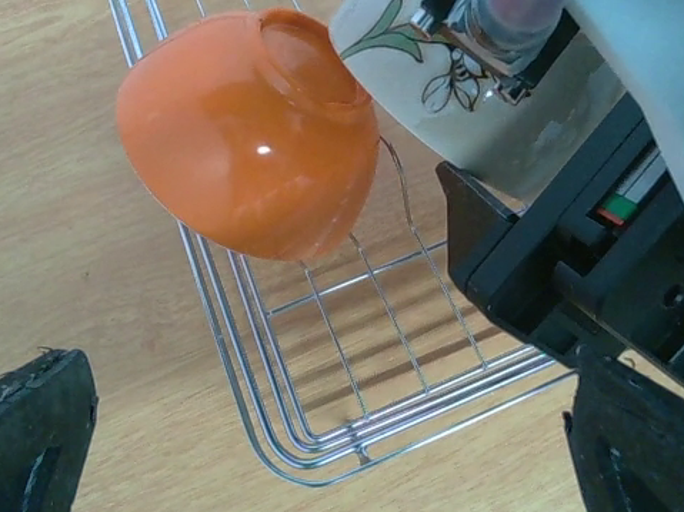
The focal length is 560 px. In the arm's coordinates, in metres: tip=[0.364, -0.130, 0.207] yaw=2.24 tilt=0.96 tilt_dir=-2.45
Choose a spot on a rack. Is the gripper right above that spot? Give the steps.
Rack: at (359, 361)
Spot straight below the gripper: (341, 455)
Offset right in the image ≈ 0.009 m
Offset up in the image ≈ 0.044 m
Image right, in the arm's axes = (cos(yaw), sin(yaw)) = (cos(2.24), sin(2.24)) = (-0.620, 0.784)
Image up, in the arm's axes = (-sin(yaw), cos(yaw)) = (-0.784, -0.620)
Move = offset right · image right + offset up · image up = 0.009 · (-0.620, 0.784) + 0.044 · (-0.784, -0.620) = (-0.040, -0.020) m
New position = tip + move = (0.364, -0.130) + (-0.040, -0.020) = (0.324, -0.150) m
Distance to move = √((-0.040)² + (-0.020)²) = 0.045 m
Lined up (within 0.02 m)? 0.045 ≥ 0.02, so no
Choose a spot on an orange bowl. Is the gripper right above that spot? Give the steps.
Orange bowl: at (247, 123)
Spot straight below the gripper: (341, 455)
Offset right in the image ≈ -0.031 m
Offset up in the image ≈ 0.099 m
Image right, in the arm's axes = (cos(yaw), sin(yaw)) = (cos(2.24), sin(2.24)) = (-0.620, 0.784)
Image up, in the arm's axes = (-sin(yaw), cos(yaw)) = (-0.784, -0.620)
Move = offset right · image right + offset up · image up = -0.031 · (-0.620, 0.784) + 0.099 · (-0.784, -0.620) = (-0.058, -0.086) m
New position = tip + move = (0.364, -0.130) + (-0.058, -0.086) = (0.306, -0.216) m
Distance to move = √((-0.058)² + (-0.086)²) = 0.104 m
Lined up (within 0.02 m)? 0.104 ≥ 0.02, so no
